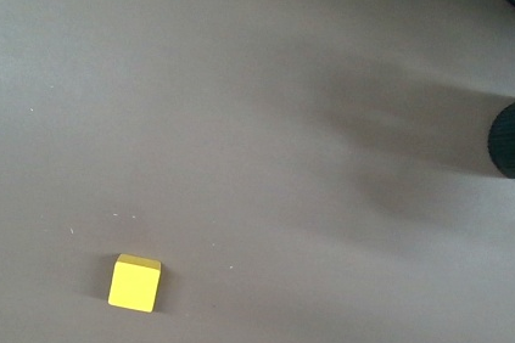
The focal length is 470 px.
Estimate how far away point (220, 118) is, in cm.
54.0
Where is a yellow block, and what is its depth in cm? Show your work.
Pixel: (135, 274)
Opposite edges: (130, 307), (139, 259)
Size in the image = √((139 − 130)² + (307 − 259)²) = 49 px
Actual size ≈ 5.5 cm
Distance from the camera = focal length × actual size ÷ size in the image = 470 × 5.5 ÷ 49 = 52.8 cm
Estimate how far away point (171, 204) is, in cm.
55.2
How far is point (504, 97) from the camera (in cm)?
55.6
